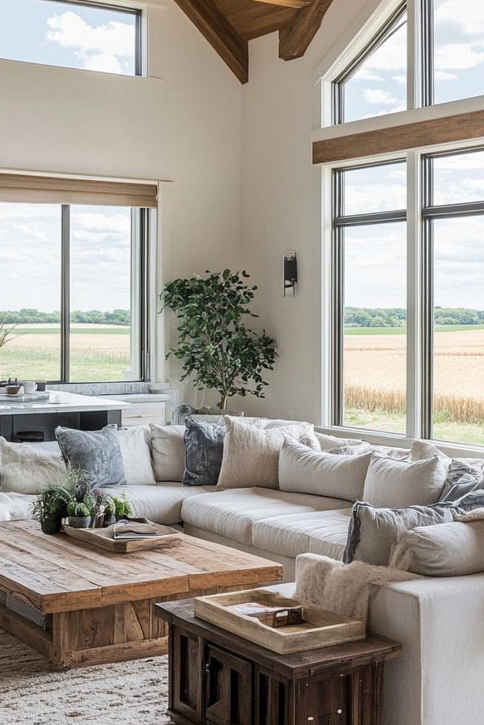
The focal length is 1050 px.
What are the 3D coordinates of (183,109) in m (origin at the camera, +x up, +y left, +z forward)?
(2.32, 0.54, 9.53)

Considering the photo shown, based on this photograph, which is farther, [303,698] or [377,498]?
[377,498]

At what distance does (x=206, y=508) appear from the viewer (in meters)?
6.14

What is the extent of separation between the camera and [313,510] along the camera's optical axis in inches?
235

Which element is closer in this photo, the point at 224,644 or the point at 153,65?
the point at 224,644

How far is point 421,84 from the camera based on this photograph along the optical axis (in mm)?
7688

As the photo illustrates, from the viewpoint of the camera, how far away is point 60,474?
6370mm

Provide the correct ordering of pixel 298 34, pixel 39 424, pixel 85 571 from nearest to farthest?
1. pixel 85 571
2. pixel 39 424
3. pixel 298 34

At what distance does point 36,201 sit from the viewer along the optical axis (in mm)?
8837

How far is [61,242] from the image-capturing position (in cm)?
916

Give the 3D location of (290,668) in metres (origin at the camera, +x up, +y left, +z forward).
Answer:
(-0.93, -0.15, 3.25)

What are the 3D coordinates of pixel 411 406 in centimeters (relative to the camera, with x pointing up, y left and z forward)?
(-33, -128, 792)

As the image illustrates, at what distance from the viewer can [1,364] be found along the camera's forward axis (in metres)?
8.94

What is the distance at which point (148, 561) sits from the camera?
4.68 meters

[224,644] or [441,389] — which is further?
[441,389]

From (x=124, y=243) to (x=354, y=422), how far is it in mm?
2662

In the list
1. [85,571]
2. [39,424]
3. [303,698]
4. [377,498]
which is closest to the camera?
[303,698]

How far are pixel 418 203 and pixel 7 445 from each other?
3.50 metres

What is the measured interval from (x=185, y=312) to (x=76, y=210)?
4.29ft

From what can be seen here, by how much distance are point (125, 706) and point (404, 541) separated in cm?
127

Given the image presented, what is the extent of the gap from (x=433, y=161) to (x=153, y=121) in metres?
2.86

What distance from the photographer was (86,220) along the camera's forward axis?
9.27 metres

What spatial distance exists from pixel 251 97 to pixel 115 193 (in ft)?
5.36
